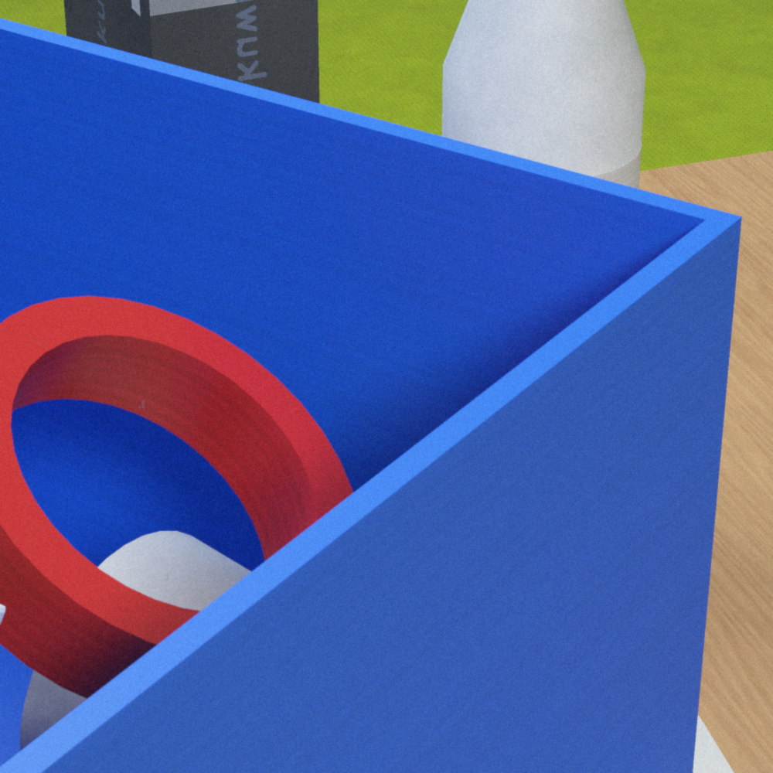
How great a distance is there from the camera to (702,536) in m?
0.519

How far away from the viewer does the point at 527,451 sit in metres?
0.426

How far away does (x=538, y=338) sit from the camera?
52.3cm

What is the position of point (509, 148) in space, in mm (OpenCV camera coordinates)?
(36, -69, 629)

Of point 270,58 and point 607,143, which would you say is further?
point 270,58

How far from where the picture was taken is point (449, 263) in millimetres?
529

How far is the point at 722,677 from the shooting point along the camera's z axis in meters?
0.621

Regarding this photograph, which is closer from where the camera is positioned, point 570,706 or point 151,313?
point 570,706

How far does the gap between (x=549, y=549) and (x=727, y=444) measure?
0.967ft

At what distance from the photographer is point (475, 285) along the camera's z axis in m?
0.527

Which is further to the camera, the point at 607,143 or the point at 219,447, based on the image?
the point at 607,143

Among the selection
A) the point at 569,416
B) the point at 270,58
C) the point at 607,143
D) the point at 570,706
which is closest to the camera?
the point at 569,416

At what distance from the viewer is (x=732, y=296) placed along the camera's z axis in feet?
1.613

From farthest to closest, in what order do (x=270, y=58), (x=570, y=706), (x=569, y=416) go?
(x=270, y=58) > (x=570, y=706) > (x=569, y=416)

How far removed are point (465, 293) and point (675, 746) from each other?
0.125 m

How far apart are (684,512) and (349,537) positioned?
5.86 inches

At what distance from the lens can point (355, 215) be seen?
0.540m

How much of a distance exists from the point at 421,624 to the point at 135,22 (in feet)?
1.127

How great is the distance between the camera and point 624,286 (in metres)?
0.454

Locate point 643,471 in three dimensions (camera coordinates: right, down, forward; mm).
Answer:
(56, 19, 477)

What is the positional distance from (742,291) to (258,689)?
497 millimetres

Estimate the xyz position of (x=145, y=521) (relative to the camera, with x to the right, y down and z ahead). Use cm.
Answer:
(-7.0, 3.9, 63.6)

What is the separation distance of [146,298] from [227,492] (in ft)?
0.194
